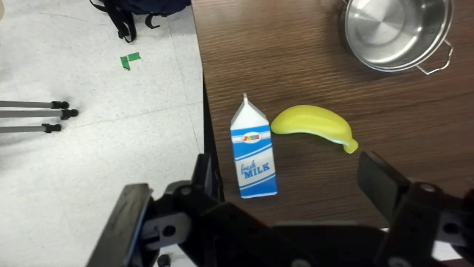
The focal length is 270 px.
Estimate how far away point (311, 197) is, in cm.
33.6
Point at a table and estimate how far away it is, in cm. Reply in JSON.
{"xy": [266, 55], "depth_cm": 29.7}
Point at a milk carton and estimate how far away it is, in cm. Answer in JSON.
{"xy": [254, 159], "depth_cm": 27.5}
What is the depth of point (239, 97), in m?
0.308
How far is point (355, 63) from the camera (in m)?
0.298
